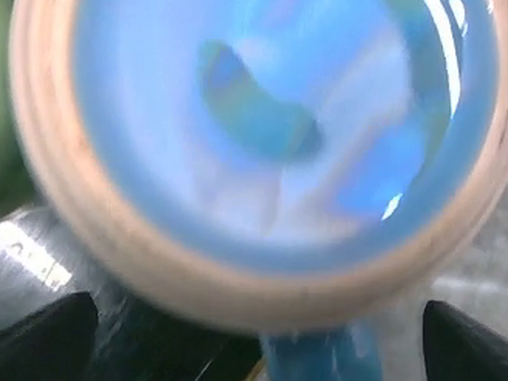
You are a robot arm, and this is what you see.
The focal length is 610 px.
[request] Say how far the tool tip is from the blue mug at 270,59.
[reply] Distance is 7.4 cm.
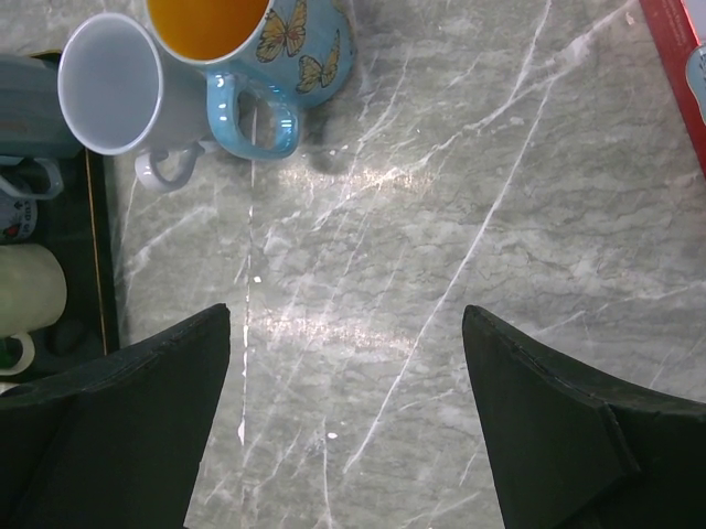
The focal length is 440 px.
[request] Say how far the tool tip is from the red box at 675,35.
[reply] Distance is 24.2 cm.
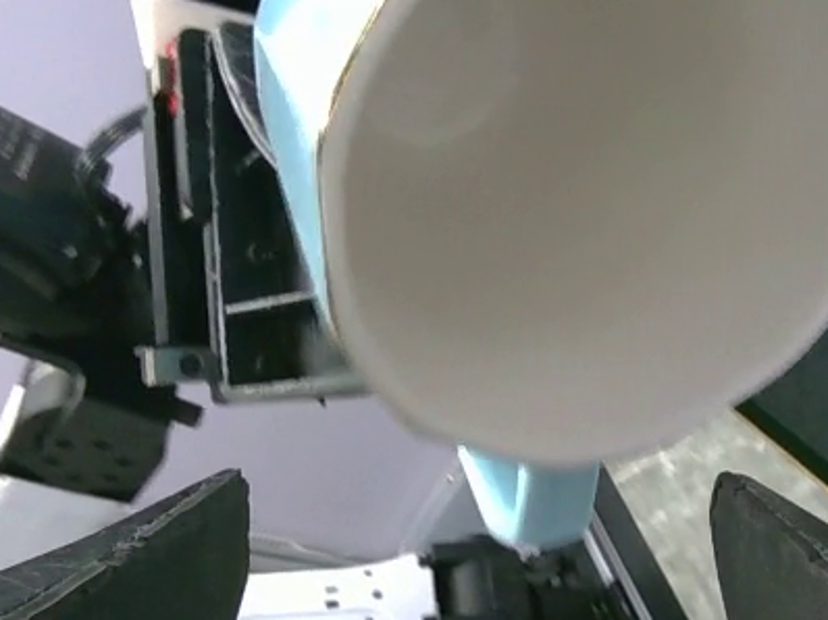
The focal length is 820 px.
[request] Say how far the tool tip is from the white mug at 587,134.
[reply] Distance is 6.5 cm.
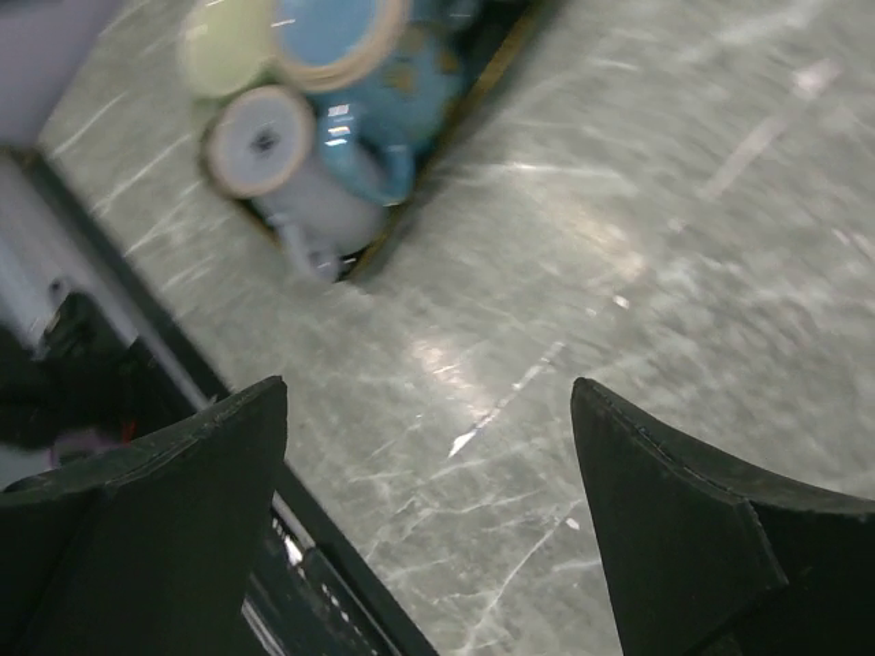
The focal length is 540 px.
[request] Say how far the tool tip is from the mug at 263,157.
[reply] Distance is 21.8 cm.
